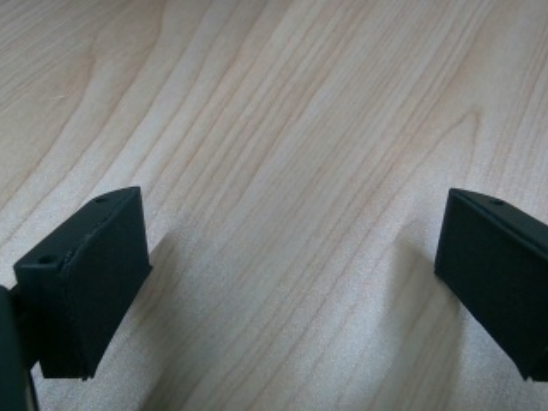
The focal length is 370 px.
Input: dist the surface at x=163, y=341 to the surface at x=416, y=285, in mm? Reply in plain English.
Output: Roughly 69 mm in a straight line.
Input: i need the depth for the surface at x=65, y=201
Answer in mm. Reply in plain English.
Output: I'd say 109 mm.
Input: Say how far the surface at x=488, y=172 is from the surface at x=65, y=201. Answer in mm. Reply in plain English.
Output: It's about 131 mm.
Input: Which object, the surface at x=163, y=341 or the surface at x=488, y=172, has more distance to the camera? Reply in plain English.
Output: It's the surface at x=488, y=172.
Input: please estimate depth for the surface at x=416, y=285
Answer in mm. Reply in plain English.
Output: The camera is 102 mm from the surface at x=416, y=285.
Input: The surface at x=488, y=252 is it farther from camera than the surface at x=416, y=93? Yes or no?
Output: no
